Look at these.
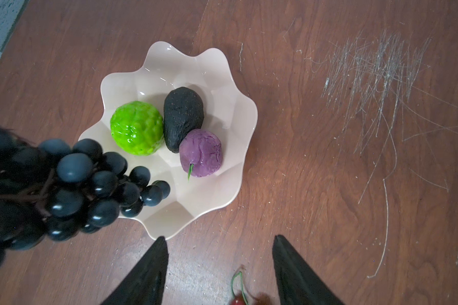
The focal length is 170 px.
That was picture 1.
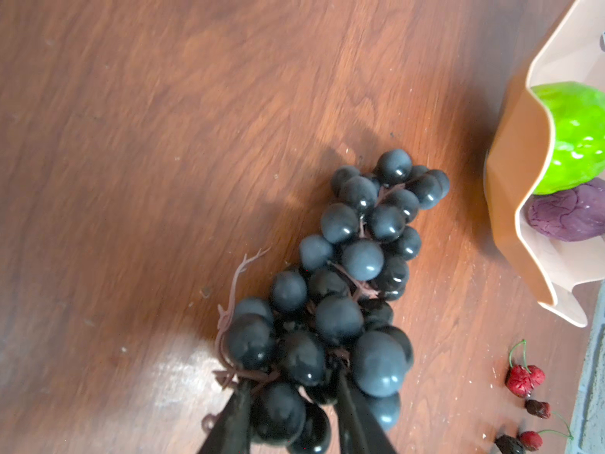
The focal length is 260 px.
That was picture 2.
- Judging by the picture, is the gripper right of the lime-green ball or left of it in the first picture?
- Right
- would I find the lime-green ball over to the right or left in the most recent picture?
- Right
